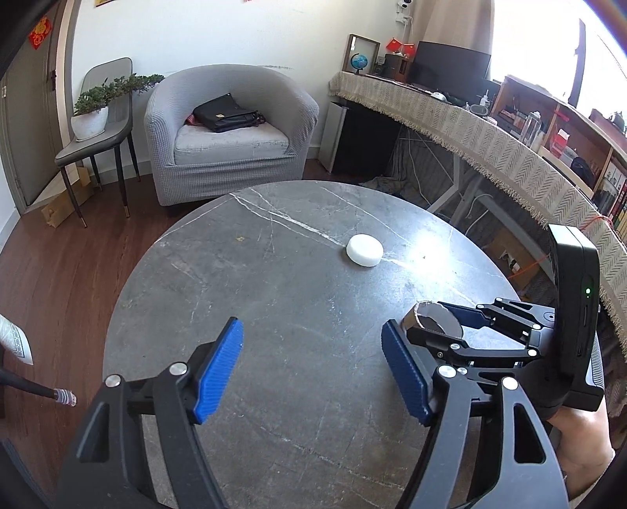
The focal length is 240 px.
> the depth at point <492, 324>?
Approx. 16.5 centimetres.
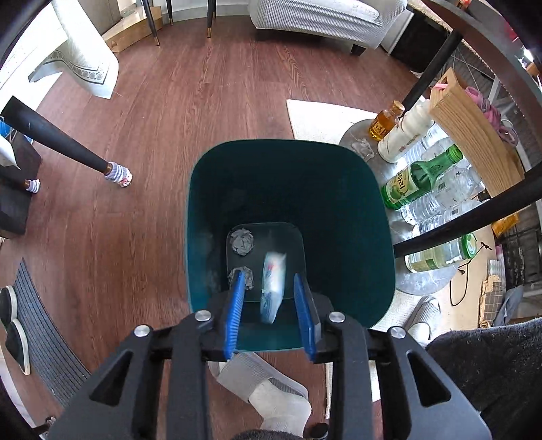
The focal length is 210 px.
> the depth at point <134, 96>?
Approx. 56.6 centimetres.
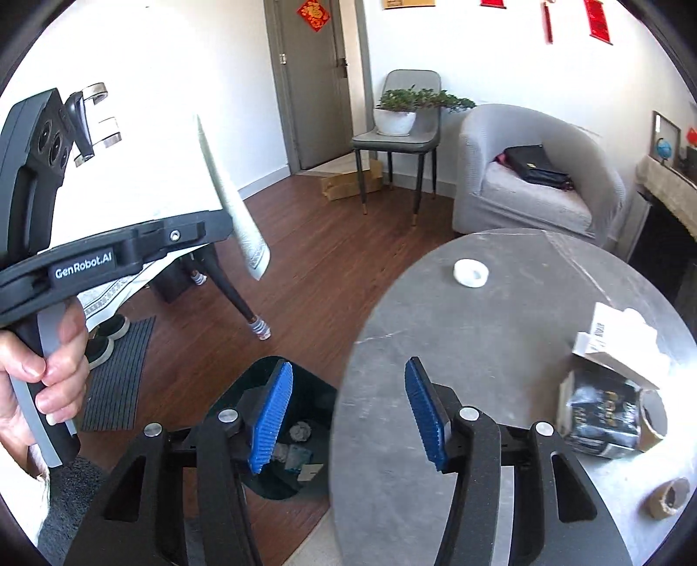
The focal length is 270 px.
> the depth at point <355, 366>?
Approx. 18.1 centimetres.
